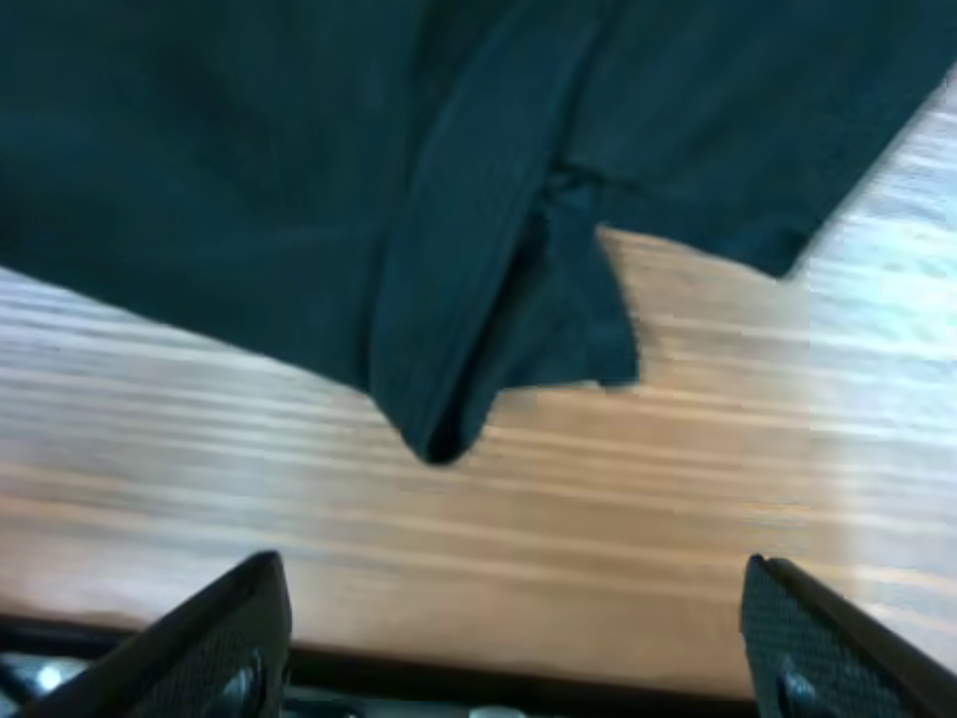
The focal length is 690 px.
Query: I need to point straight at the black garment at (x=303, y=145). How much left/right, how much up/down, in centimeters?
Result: To aim the arm at the black garment, jog it 4.9 centimetres to the left and 4.6 centimetres up.
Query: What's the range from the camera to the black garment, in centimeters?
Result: The black garment appears at a camera distance of 14.8 centimetres.
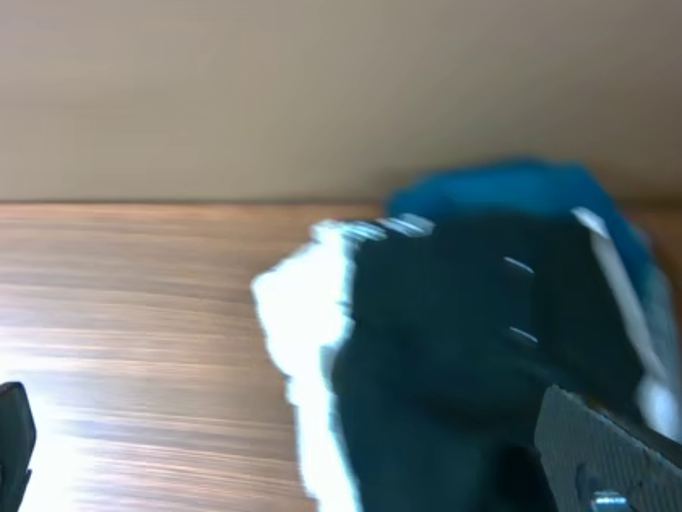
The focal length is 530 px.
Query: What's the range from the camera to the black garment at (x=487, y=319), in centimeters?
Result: The black garment appears at a camera distance of 29.6 centimetres.
